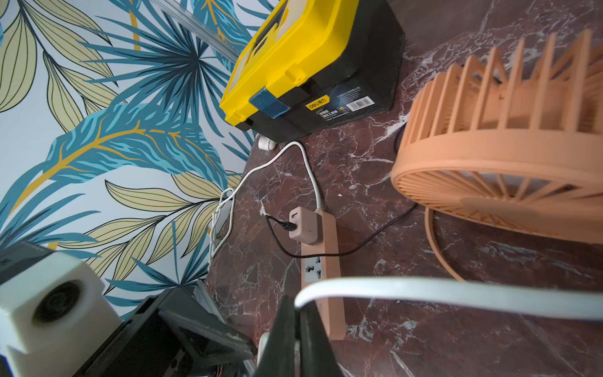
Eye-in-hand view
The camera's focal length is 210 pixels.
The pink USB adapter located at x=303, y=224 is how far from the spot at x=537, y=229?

21 cm

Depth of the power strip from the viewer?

29 cm

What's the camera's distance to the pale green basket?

not in the image

